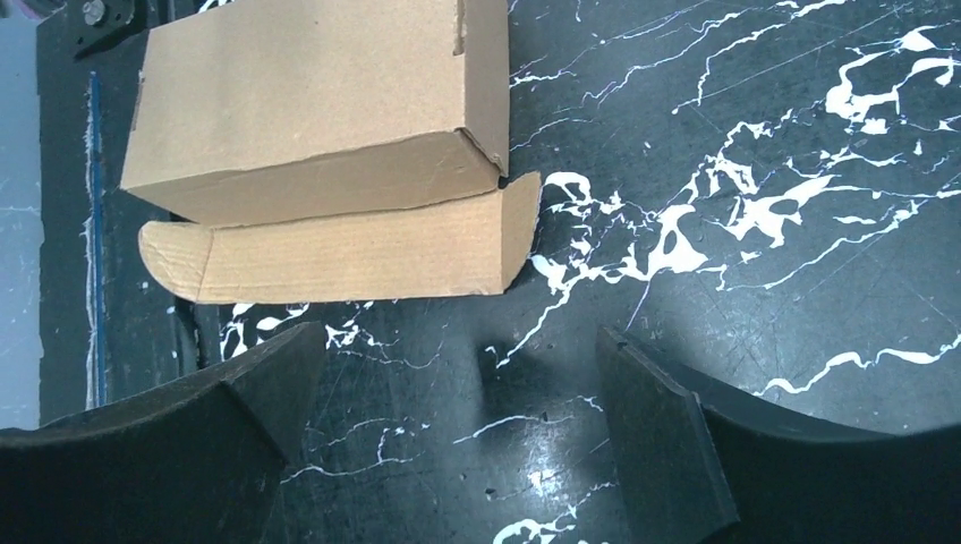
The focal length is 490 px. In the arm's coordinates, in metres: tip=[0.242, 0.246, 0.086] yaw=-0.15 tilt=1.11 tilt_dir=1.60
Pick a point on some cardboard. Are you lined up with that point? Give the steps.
Cardboard: at (442, 249)
Spot straight below the gripper: (515, 348)
Gap right in the image ≈ -0.032 m
Gap up in the image ≈ 0.047 m
Image right, in the arm's axes = (cos(yaw), sin(yaw)) = (cos(-0.15), sin(-0.15)) = (0.989, -0.149)
Image up, in the arm's axes = (-sin(yaw), cos(yaw)) = (0.149, 0.989)
Move = gap right × image right + gap up × image up = -0.032 × (0.989, -0.149) + 0.047 × (0.149, 0.989) = (-0.025, 0.051) m
Target = tip + move = (0.242, 0.246) + (-0.025, 0.051) = (0.217, 0.297) m
Length of the move = √((-0.025)² + 0.051²) = 0.057 m
Lined up (within 0.02 m)? 0.057 ≥ 0.02, so no
